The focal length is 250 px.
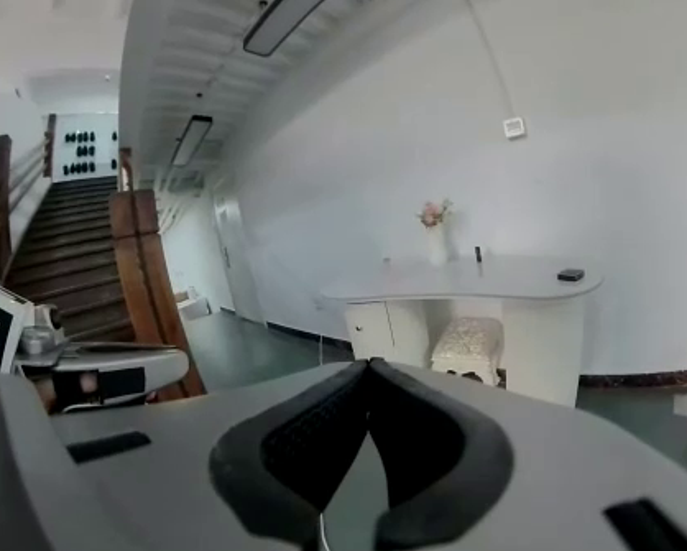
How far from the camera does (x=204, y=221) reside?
4.038 m

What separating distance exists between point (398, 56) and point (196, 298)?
589.2 cm

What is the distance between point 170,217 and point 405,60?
520.7cm

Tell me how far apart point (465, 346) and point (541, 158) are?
2.950 ft

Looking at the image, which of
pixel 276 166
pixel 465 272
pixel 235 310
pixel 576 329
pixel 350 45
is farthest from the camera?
pixel 235 310

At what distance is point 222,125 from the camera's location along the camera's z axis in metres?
2.493

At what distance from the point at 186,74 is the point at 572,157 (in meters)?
2.688

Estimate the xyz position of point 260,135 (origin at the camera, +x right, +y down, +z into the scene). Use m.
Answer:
(-0.882, -1.390, 2.240)

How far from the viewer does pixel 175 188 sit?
357.3 centimetres

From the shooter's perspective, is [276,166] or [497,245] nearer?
[497,245]

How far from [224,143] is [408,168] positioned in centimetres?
278.5

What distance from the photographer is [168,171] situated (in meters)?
2.993

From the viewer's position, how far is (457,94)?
0.953m

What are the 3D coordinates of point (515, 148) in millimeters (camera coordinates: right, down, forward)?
(774, -556, 865)

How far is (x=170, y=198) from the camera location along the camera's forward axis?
372.9 cm

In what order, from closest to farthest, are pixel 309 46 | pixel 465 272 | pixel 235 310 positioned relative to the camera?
pixel 465 272, pixel 309 46, pixel 235 310

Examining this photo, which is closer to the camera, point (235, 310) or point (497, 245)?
point (497, 245)

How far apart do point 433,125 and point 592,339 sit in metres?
1.353

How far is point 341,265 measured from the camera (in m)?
1.873

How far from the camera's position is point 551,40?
1.829ft

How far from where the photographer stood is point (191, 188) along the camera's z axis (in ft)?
12.230

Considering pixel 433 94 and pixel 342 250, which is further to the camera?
pixel 342 250

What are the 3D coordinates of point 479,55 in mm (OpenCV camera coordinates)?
(643, -1057, 803)
